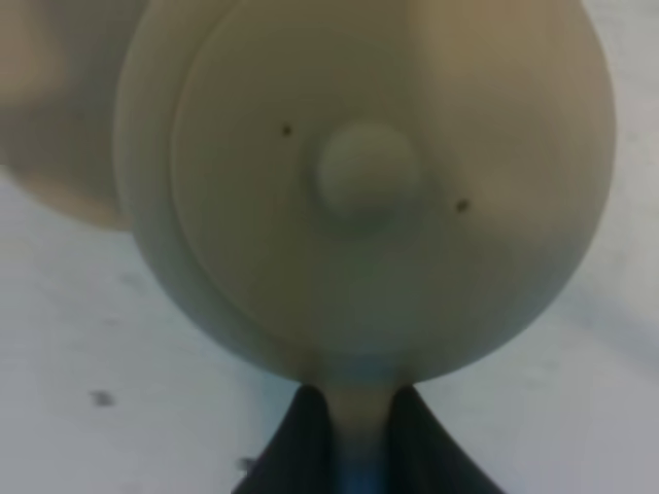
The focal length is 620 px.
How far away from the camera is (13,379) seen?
0.899ft

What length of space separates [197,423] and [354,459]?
16.5 centimetres

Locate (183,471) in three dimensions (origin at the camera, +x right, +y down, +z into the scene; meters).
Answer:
(-0.064, 0.094, 0.267)

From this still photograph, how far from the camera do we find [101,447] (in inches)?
10.83

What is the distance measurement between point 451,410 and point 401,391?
0.375 ft

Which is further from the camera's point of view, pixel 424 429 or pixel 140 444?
pixel 140 444

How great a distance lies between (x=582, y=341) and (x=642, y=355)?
1.8 centimetres

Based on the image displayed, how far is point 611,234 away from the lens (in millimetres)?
186

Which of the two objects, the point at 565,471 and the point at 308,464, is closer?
the point at 308,464

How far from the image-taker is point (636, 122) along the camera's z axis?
0.568 ft

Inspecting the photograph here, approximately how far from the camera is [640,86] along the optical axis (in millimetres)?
170

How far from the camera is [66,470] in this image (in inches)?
11.26

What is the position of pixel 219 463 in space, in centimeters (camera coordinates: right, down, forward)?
(-4.8, 8.8, 26.0)

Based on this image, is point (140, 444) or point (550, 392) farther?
point (140, 444)

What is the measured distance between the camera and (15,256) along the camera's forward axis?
25.0 cm

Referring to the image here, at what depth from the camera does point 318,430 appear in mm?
103

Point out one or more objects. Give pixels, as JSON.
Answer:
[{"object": "brown teapot", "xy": [361, 197]}]

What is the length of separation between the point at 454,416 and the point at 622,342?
0.06 metres
